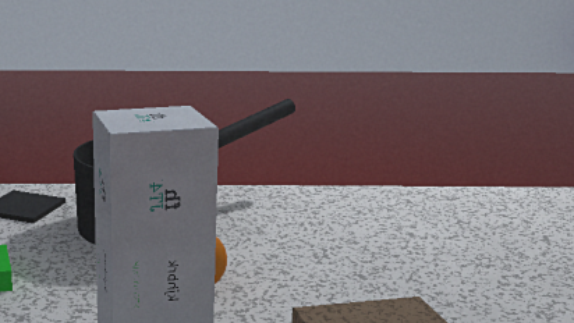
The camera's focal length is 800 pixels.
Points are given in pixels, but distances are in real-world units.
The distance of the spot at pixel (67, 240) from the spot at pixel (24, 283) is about 4.7 inches.
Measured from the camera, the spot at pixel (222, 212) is 40.4 inches away.
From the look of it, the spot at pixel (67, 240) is 35.7 inches from the camera.
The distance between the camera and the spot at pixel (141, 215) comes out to 22.1 inches.
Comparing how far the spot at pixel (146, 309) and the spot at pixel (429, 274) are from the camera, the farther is the spot at pixel (429, 274).
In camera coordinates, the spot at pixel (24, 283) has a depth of 31.2 inches.
